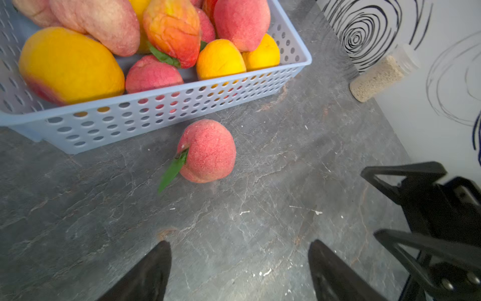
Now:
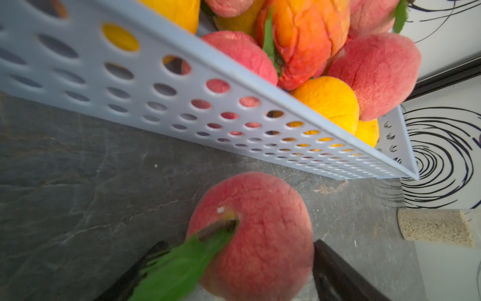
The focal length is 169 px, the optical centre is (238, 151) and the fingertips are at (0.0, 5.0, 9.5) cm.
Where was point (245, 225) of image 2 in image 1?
[190, 144]
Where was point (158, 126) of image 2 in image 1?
[137, 130]
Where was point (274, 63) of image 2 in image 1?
[173, 60]
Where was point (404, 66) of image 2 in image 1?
[246, 7]
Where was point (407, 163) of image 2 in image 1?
[302, 56]
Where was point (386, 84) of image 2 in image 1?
[244, 24]
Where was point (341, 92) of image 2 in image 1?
[219, 49]
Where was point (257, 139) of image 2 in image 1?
[185, 107]
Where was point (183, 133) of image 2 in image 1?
[150, 126]
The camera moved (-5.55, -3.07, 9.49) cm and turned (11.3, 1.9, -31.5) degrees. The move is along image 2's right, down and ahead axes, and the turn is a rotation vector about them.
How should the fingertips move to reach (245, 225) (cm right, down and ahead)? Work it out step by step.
Same point in image 1: (190, 144)
Lens distortion: small
Corrected for the turn = (190, 144) rotated by (-11.3, -1.9, 31.5) degrees = (186, 150)
Shift in y = 150 − 225 = -75 px
Pixels from centre = 150 − 151 = -1 px
Depth = (focal length × move down − pixels from centre × move ahead) ÷ shift = (169 × (-3.07) − (-1) × 9.49) ÷ (-75) = (-518.83 − (-9.49)) ÷ (-75) = -509.34 ÷ (-75) = 6.8 cm
Right of the camera ≈ 0.3 cm
Down from the camera ≈ 2.8 cm
Offset = (right, down, depth) − fingertips = (0.3, 2.8, 6.8) − (0.0, 5.0, 9.5) = (0.3, -2.2, -2.7) cm
Between the fingers? no
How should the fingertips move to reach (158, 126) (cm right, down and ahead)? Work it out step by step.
Same point in image 1: (137, 130)
Lens distortion: small
Corrected for the turn = (137, 130) rotated by (-11.3, -1.9, 31.5) degrees = (150, 111)
Shift in y = 111 − 126 = -15 px
Pixels from centre = 111 − 151 = -40 px
Depth = (focal length × move down − pixels from centre × move ahead) ÷ shift = (169 × (-3.07) − (-40) × 9.49) ÷ (-15) = (-518.83 − (-379.6)) ÷ (-15) = -139.23 ÷ (-15) = 9.3 cm
Right of the camera = (x − centre x) × depth ÷ focal length = (158 − 238) × 9.3 ÷ 169 = -4.4 cm
Down from the camera = (y − centre y) × depth ÷ focal length = (126 − 151) × 9.3 ÷ 169 = -1.4 cm
Offset = (right, down, depth) − fingertips = (-4.4, -1.4, 9.3) − (0.0, 5.0, 9.5) = (-4.4, -6.4, -0.2) cm
Between the fingers? no
